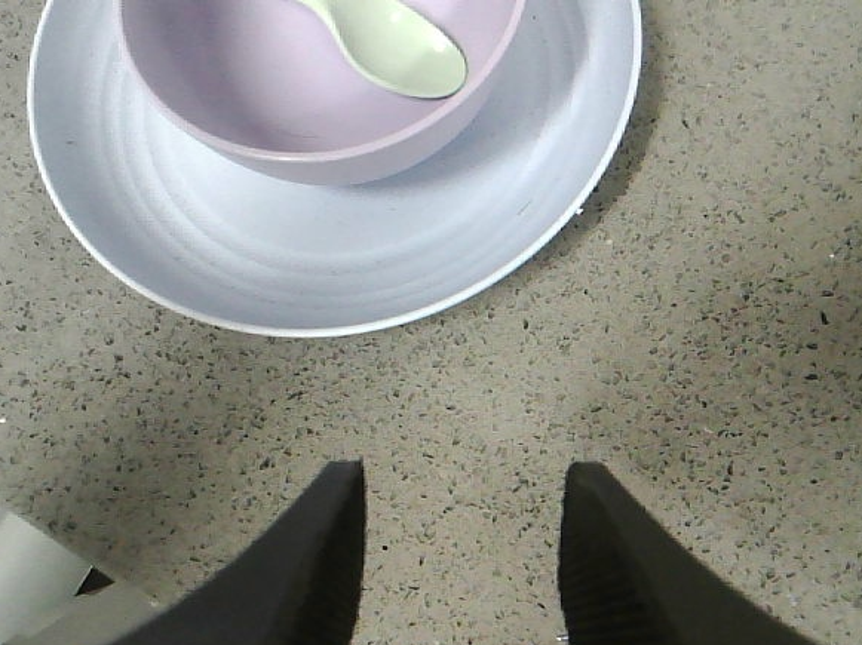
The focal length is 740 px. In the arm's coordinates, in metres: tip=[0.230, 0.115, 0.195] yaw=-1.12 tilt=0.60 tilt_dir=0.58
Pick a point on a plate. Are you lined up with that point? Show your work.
Plate: at (247, 251)
Going straight down, the gripper lands at: (494, 513)
Error right in the picture ~ -0.089 m
Error up in the picture ~ 0.090 m
Picture right, in the arm's axes = (cos(yaw), sin(yaw)) = (cos(-1.12), sin(-1.12)) = (0.436, -0.900)
Picture up, in the arm's axes = (-sin(yaw), cos(yaw)) = (0.900, 0.436)
Move = error right * picture right + error up * picture up = -0.089 * (0.436, -0.900) + 0.090 * (0.900, 0.436) = (0.042, 0.119) m
Goal = tip + move = (0.230, 0.115) + (0.042, 0.119) = (0.272, 0.234) m
Length of the move = sqrt(0.042**2 + 0.119**2) = 0.126 m
Lined up (within 0.02 m)? 0.126 >= 0.02, so no
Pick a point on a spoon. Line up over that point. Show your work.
Spoon: at (387, 40)
Going straight down, the gripper lands at: (494, 513)
Error right in the picture ~ -0.040 m
Error up in the picture ~ 0.169 m
Picture right, in the arm's axes = (cos(yaw), sin(yaw)) = (cos(-1.12), sin(-1.12)) = (0.436, -0.900)
Picture up, in the arm's axes = (-sin(yaw), cos(yaw)) = (0.900, 0.436)
Move = error right * picture right + error up * picture up = -0.040 * (0.436, -0.900) + 0.169 * (0.900, 0.436) = (0.135, 0.110) m
Goal = tip + move = (0.230, 0.115) + (0.135, 0.110) = (0.365, 0.225) m
Length of the move = sqrt(0.135**2 + 0.110**2) = 0.174 m
Lined up already (within 0.02 m)? 0.174 >= 0.02, so no
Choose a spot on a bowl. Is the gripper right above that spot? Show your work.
Bowl: at (252, 77)
Going straight down, the gripper lands at: (494, 513)
Error right in the picture ~ -0.092 m
Error up in the picture ~ 0.159 m
Picture right, in the arm's axes = (cos(yaw), sin(yaw)) = (cos(-1.12), sin(-1.12)) = (0.436, -0.900)
Picture up, in the arm's axes = (-sin(yaw), cos(yaw)) = (0.900, 0.436)
Move = error right * picture right + error up * picture up = -0.092 * (0.436, -0.900) + 0.159 * (0.900, 0.436) = (0.103, 0.152) m
Goal = tip + move = (0.230, 0.115) + (0.103, 0.152) = (0.333, 0.267) m
Length of the move = sqrt(0.103**2 + 0.152**2) = 0.184 m
Lined up (within 0.02 m)? 0.184 >= 0.02, so no
